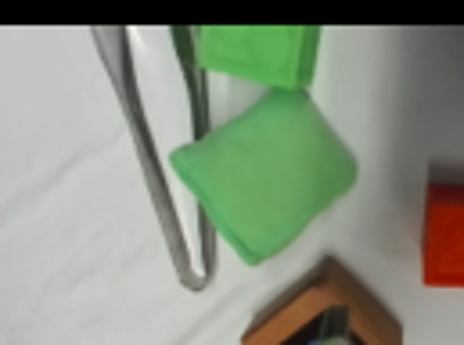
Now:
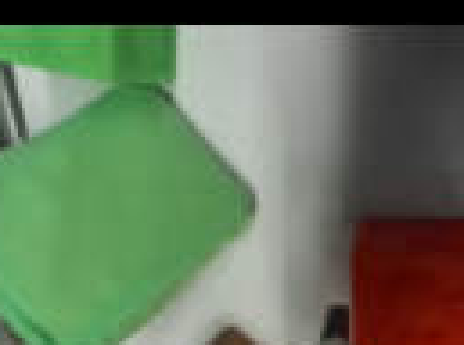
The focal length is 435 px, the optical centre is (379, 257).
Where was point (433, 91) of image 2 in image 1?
out of view
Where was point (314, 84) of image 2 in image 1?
[406, 90]
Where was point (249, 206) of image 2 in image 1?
[353, 174]
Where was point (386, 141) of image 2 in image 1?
[451, 131]
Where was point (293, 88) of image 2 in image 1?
[391, 91]
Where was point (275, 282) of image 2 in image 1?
[364, 225]
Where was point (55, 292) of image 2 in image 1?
[248, 217]
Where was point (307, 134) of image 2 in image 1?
[397, 124]
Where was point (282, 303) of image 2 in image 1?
[368, 241]
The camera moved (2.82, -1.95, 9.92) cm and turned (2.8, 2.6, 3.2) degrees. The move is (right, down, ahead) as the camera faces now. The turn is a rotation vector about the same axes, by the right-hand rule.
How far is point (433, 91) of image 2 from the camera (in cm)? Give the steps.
In image 1: out of view, so can't triangulate
Estimated depth ~ 19.9 cm
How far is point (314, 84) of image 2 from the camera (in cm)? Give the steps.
In image 1: (406, 90)
Lens distortion: small
With the camera's turn undone = (406, 90) rotated by (-2.8, -2.6, -3.2) degrees = (377, 113)
Parallax in x = 377 - 314 = 63 px
Pixels from centre = 377 - 379 = -2 px
Depth = (focal length * move right - pixels from centre * move ahead) / parallax = (435 * 2.82 - (-2) * 9.92) / 63 = (1226.7 - (-19.84)) / 63 = 1246.54 / 63 = 19.8 cm
